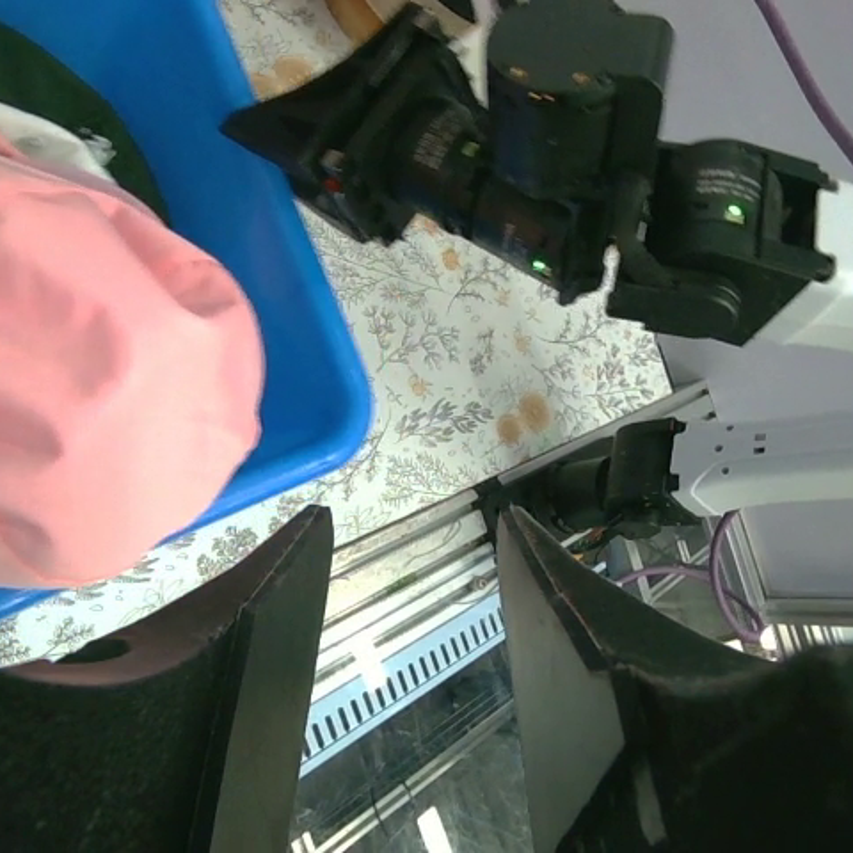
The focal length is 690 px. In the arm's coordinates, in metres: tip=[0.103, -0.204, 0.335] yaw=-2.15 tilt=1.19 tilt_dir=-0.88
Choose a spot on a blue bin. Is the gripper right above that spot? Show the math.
Blue bin: at (159, 57)
Going straight down, the gripper lands at: (85, 560)
Gap right in the image: about -0.006 m, ignoring height (the point only appears right of the landing spot because of the viewpoint)
Gap up in the image: about 0.280 m
Image right, in the arm's axes = (cos(yaw), sin(yaw)) = (cos(-2.15), sin(-2.15)) = (-0.547, -0.837)
Image up, in the arm's axes = (-sin(yaw), cos(yaw)) = (0.837, -0.547)
Move = gap right * image right + gap up * image up = -0.006 * (-0.547, -0.837) + 0.280 * (0.837, -0.547) = (0.238, -0.148) m
New position = tip + move = (0.103, -0.204) + (0.238, -0.148) = (0.341, -0.352) m
Distance to move = sqrt(0.238^2 + (-0.148)^2) = 0.280 m
Lined up (within 0.02 m)? 0.280 >= 0.02, so no
